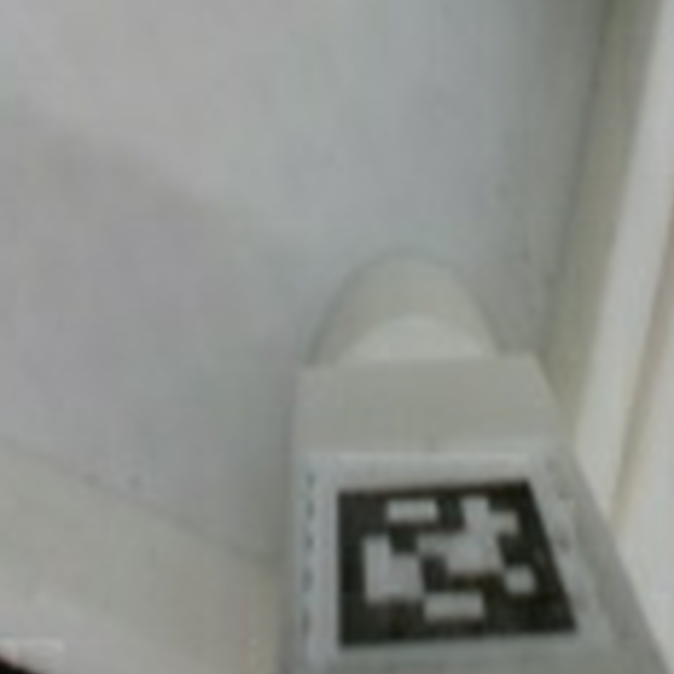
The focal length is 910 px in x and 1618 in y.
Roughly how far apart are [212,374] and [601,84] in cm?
6.6

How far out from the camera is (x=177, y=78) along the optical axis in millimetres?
142

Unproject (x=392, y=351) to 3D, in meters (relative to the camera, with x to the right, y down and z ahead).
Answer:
(0.008, 0.001, 0.136)

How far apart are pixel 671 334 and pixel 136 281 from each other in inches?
3.17

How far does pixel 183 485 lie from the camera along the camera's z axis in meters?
0.15

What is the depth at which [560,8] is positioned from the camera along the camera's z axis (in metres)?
0.14

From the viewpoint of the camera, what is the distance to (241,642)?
13.5cm

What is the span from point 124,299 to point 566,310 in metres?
0.07

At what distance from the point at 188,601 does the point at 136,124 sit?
0.04 metres

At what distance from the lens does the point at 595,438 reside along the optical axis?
0.397 ft

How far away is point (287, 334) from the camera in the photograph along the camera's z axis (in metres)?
0.15

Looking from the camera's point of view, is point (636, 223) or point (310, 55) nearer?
point (636, 223)

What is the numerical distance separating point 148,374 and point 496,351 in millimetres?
56

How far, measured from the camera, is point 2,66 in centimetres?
14.2

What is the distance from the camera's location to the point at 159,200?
0.14 metres

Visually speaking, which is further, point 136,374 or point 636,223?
point 136,374

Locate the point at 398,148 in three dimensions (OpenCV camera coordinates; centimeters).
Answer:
(1.0, -1.7, 14.3)

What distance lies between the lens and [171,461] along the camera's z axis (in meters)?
0.15

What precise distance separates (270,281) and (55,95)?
36 mm

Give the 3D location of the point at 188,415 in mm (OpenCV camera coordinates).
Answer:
(-24, 7, 149)

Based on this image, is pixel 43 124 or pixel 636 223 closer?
pixel 636 223
